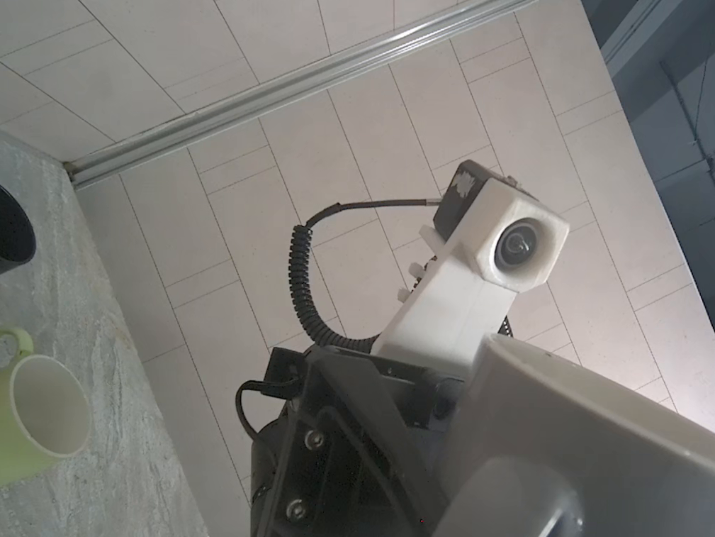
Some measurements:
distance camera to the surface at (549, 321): 818 mm
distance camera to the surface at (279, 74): 869 mm
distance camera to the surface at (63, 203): 787 mm
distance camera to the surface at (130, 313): 876 mm
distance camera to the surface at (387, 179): 873 mm
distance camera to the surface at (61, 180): 811 mm
